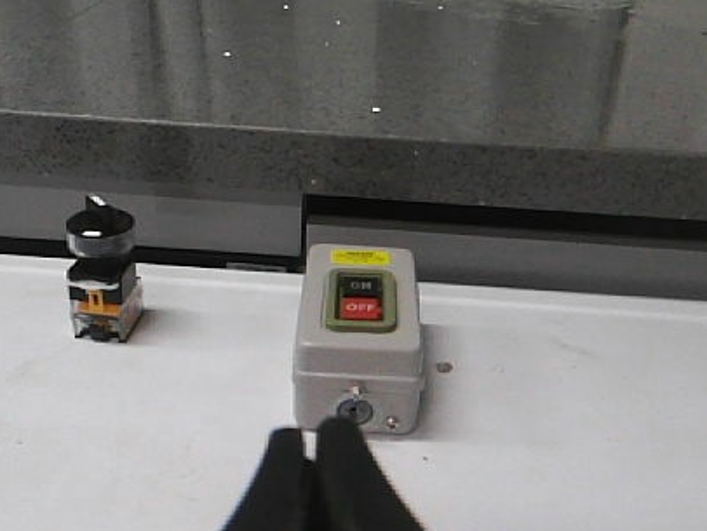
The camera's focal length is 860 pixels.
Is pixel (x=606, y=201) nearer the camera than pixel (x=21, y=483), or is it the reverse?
Pixel (x=21, y=483).
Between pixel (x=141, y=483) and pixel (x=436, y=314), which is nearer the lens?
Pixel (x=141, y=483).
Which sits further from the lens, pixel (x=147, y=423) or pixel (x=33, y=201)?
Pixel (x=33, y=201).
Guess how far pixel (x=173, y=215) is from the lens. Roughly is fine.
53 cm.
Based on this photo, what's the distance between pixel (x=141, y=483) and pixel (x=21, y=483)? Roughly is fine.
5 cm.
